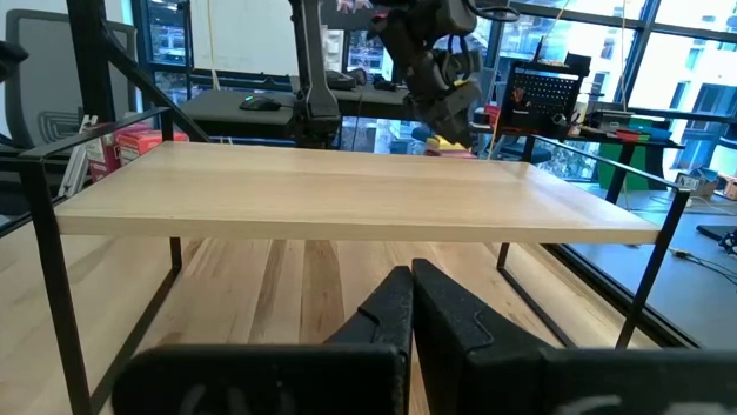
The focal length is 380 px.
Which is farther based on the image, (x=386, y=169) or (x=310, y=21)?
(x=310, y=21)

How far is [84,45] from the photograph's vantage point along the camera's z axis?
24.44 inches

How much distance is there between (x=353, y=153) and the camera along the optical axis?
0.42 metres

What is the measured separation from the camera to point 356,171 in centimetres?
34.9

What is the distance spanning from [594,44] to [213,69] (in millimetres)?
3431

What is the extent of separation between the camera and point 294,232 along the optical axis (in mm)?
233

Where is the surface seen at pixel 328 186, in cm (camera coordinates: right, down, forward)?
(-3.1, -1.6, 30.0)

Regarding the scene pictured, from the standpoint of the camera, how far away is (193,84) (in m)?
3.13

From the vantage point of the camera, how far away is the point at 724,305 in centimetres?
216.3

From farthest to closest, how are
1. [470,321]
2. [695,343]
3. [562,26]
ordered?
[562,26], [695,343], [470,321]

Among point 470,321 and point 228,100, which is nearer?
point 470,321

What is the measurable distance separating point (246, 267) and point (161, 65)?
3.31m

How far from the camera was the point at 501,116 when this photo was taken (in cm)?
235.0

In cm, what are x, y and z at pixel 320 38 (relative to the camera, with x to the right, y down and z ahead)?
(-8.7, -30.7, 69.2)

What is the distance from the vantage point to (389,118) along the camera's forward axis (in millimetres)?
1126

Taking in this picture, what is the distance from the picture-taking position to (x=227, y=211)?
236mm

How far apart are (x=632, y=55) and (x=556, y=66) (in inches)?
79.28

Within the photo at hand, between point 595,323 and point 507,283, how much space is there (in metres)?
0.10

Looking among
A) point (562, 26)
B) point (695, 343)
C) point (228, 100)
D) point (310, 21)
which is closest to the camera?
point (695, 343)

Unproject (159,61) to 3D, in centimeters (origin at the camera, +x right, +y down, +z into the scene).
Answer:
(-170.4, -118.6, 311.6)

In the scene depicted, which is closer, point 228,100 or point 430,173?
point 430,173

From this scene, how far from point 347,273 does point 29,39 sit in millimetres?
1847

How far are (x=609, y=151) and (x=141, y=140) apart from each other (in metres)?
3.82
